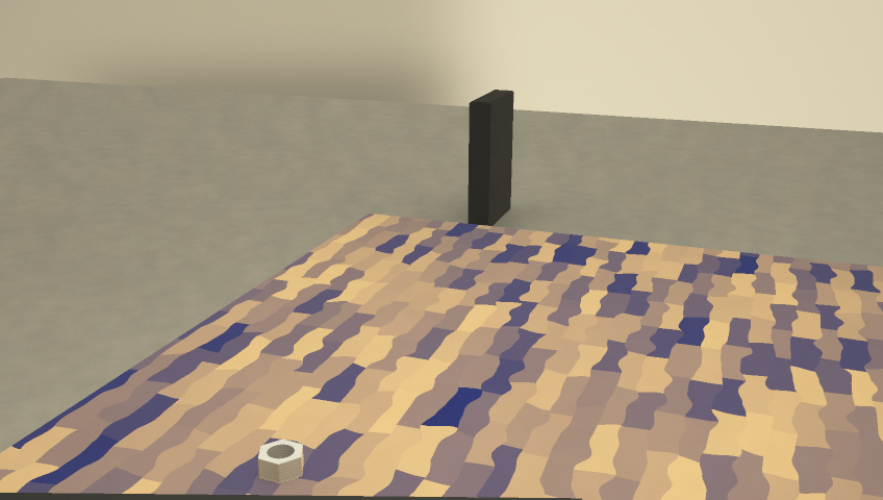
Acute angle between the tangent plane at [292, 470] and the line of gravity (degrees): 0
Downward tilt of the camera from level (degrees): 18
